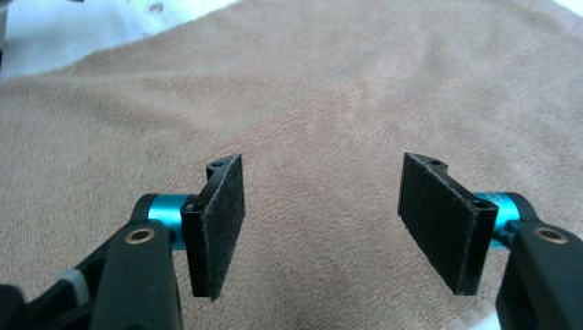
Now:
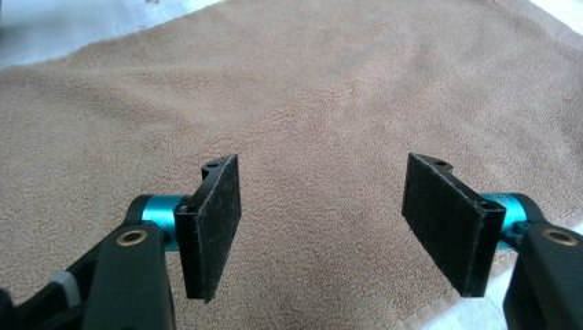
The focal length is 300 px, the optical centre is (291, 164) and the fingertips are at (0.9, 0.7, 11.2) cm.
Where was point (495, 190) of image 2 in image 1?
[514, 190]
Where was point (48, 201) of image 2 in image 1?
[51, 212]
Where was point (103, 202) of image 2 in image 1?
[107, 212]
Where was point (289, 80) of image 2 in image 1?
[297, 82]
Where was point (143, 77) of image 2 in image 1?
[148, 84]
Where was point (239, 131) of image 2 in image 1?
[248, 135]
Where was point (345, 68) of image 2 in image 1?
[355, 68]
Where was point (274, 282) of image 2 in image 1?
[288, 294]
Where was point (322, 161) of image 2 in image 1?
[335, 165]
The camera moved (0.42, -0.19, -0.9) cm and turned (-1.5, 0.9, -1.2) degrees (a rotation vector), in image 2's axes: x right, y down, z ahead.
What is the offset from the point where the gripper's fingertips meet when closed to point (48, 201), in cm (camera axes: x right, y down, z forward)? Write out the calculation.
Match in image 1: (51, 212)
Lens distortion: small
With the camera's turn undone = (51, 212) rotated by (1.5, -0.9, 1.2) degrees = (43, 199)
Disparity in x = 43 − 48 = -5 px, too small to triangulate
Estimated depth ≈ 19.6 cm
Right of the camera = (x − centre x) × depth ÷ focal length = (48 − 291) × 19.6 ÷ 300 = -15.9 cm
Down from the camera = (y − centre y) × depth ÷ focal length = (201 − 164) × 19.6 ÷ 300 = 2.4 cm
Offset = (right, down, depth) − fingertips = (-15.9, 2.4, 19.6) − (0.9, 0.7, 11.2) = (-16.8, 1.7, 8.4) cm
Between the fingers? no
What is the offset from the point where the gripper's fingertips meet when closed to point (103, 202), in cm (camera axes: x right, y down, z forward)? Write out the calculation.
Match in image 1: (107, 212)
Lens distortion: small
With the camera's turn undone = (107, 212) rotated by (1.5, -0.9, 1.2) degrees = (100, 200)
Disparity in x = 100 − 103 = -3 px, too small to triangulate
Estimated depth ≈ 19.1 cm
Right of the camera = (x − centre x) × depth ÷ focal length = (103 − 291) × 19.1 ÷ 300 = -12.0 cm
Down from the camera = (y − centre y) × depth ÷ focal length = (202 − 164) × 19.1 ÷ 300 = 2.4 cm
Offset = (right, down, depth) − fingertips = (-12.0, 2.4, 19.1) − (0.9, 0.7, 11.2) = (-12.9, 1.7, 7.9) cm
Between the fingers? no
